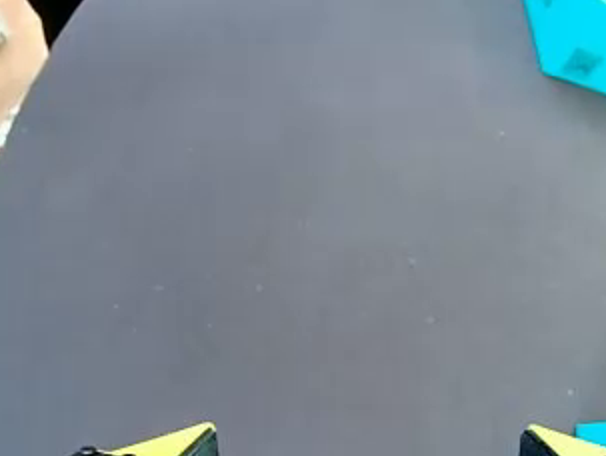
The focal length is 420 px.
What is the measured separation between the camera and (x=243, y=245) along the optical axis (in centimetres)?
36.0

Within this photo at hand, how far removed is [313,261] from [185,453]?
267 millimetres

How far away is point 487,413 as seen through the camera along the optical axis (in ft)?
0.99

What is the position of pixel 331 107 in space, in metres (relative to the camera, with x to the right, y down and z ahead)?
(0.025, -0.122, 0.413)

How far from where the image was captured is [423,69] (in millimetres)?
435

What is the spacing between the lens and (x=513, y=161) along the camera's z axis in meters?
0.39

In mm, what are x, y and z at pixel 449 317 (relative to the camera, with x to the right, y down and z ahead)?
(122, 74, 333)

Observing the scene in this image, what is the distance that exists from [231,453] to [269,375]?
7.2 centimetres

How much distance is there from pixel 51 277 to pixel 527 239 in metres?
0.46

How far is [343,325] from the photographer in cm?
33.3

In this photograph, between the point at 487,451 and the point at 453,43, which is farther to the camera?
the point at 453,43

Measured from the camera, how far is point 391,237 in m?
0.36

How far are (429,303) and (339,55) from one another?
0.28 meters

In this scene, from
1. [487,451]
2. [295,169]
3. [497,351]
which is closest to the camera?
[487,451]

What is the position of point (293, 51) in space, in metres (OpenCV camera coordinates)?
(-0.017, -0.198, 0.445)

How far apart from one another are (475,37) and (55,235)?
20.58 inches

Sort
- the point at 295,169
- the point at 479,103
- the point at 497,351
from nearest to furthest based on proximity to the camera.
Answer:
the point at 497,351 < the point at 295,169 < the point at 479,103

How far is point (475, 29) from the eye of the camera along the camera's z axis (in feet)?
1.53

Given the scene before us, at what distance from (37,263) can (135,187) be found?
0.13m

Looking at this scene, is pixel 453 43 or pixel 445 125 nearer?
pixel 445 125

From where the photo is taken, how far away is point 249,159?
39.2 centimetres

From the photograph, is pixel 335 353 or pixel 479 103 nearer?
pixel 335 353

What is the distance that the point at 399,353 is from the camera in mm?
323
